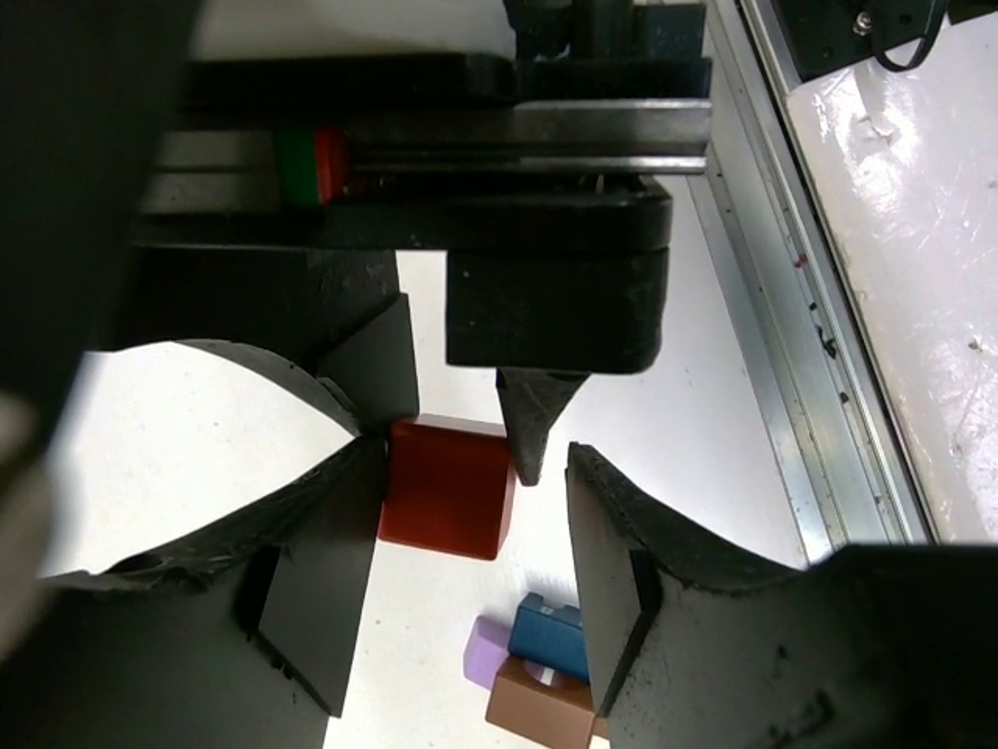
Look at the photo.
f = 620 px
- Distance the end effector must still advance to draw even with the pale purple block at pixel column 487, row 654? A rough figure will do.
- 26 millimetres.
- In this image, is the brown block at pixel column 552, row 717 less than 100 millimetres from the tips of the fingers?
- No.
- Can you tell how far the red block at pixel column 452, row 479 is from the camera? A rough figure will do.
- 147 millimetres.
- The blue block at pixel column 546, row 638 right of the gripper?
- Yes.
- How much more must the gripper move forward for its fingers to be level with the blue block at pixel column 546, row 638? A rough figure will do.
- 30 millimetres.
